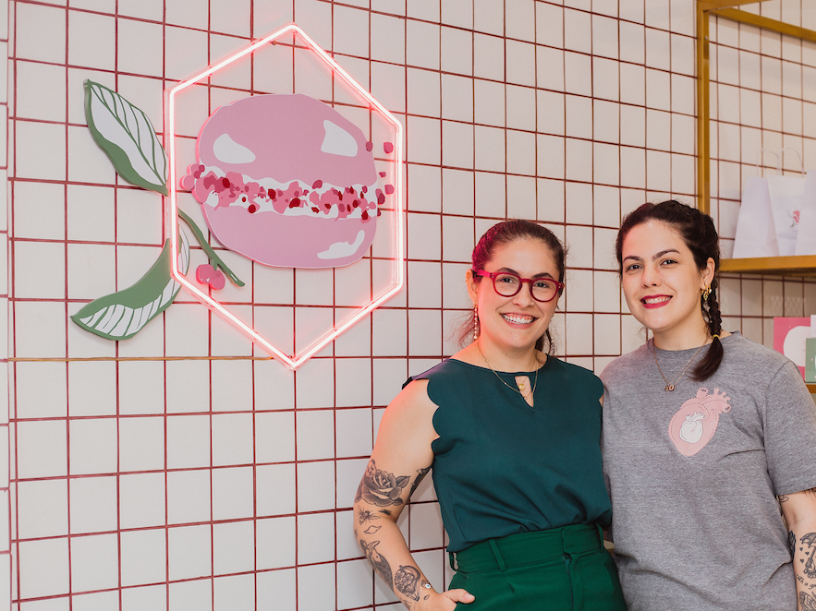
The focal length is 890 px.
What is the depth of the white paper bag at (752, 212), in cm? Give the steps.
Endpoints: (752, 176), (755, 257)
Actual size ≈ 26.8 cm
Apparent size = √((755 - 752)² + (257 - 176)²) = 81 px
Depth = focal length · actual size / apparent size = 890 · 26.8 / 81 = 294.5 cm
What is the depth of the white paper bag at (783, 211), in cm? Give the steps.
Endpoints: (786, 176), (786, 255)
Actual size ≈ 25.9 cm
Apparent size = 255 - 176 = 79 px
Depth = focal length · actual size / apparent size = 890 · 25.9 / 79 = 291.8 cm
